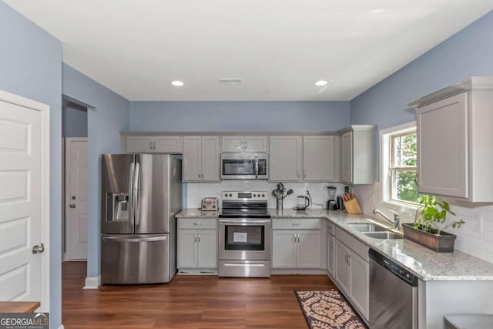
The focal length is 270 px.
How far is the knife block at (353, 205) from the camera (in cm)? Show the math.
Edges: (343, 201), (361, 213)
Actual span ≈ 32.6 cm
Span in the image = sqrt((361 - 343)^2 + (213 - 201)^2) = 22 px
Distance from the camera = focal length * actual span / span in the image = 270 * 32.6 / 22 = 400.1 cm
